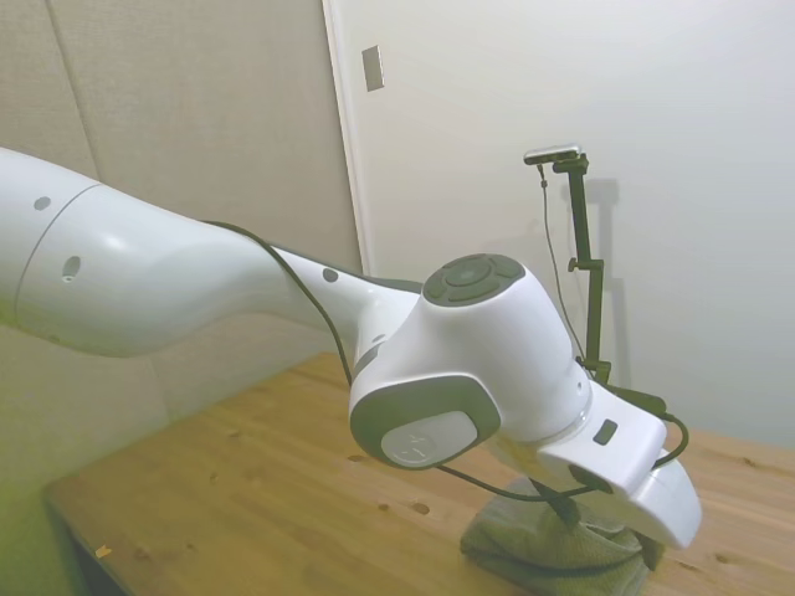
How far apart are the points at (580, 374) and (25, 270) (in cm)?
37.1
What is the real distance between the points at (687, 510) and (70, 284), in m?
0.435
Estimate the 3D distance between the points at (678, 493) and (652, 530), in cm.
4.6
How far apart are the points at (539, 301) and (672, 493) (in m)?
0.169
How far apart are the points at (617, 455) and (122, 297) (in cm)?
34.2
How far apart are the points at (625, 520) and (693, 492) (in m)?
0.063
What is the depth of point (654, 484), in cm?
34.2
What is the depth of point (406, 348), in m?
0.341
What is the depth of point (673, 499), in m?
0.343
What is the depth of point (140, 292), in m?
0.295
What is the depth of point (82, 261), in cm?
28.1
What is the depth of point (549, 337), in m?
0.331
